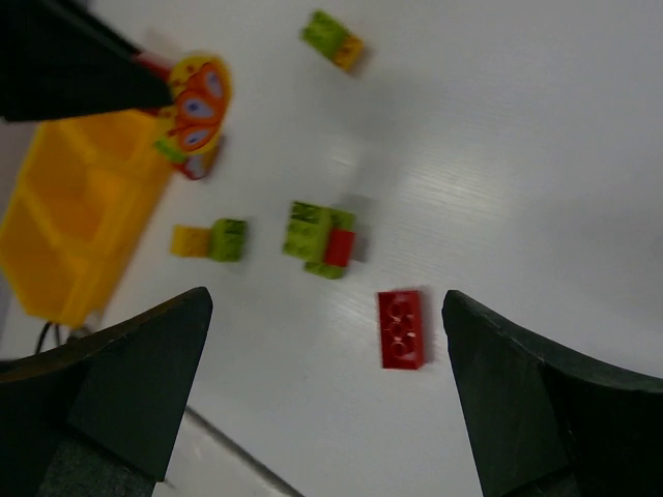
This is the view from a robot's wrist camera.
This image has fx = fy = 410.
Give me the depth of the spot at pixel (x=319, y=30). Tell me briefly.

The spot at pixel (x=319, y=30) has a depth from the camera of 0.36 m.

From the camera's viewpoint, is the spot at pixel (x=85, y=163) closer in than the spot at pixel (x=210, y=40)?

no

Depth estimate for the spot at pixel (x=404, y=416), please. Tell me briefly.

Relative to the camera, the spot at pixel (x=404, y=416) sits at a depth of 0.35 m.

